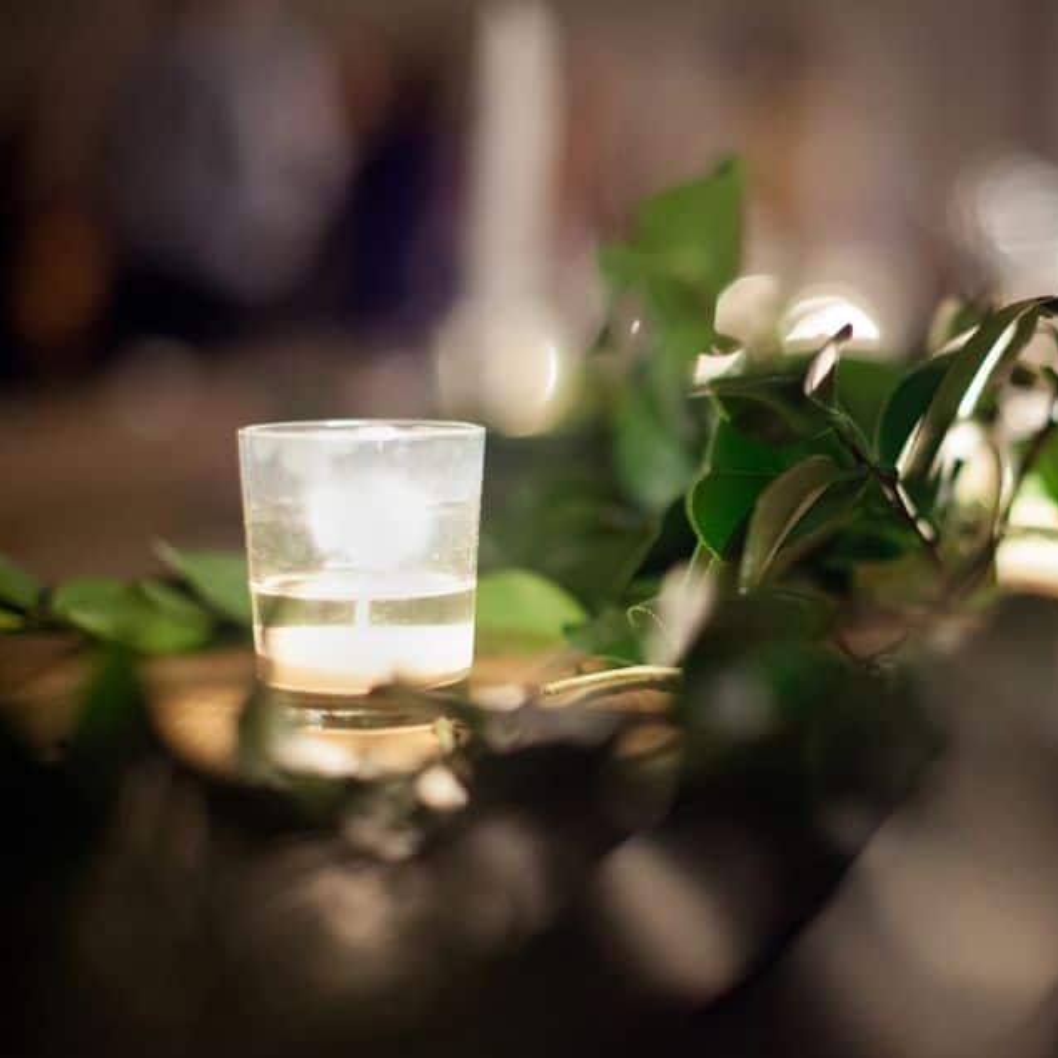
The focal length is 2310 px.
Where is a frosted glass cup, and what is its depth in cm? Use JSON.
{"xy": [361, 559], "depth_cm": 50.6}
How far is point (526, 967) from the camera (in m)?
0.374
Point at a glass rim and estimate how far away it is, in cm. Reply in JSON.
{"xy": [362, 426], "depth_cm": 52.4}
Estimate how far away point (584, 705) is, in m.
0.511
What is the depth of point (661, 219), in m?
0.617
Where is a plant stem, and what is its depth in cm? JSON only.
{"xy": [1028, 458], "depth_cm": 53.2}
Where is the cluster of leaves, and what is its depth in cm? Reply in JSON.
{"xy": [888, 423], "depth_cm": 50.3}
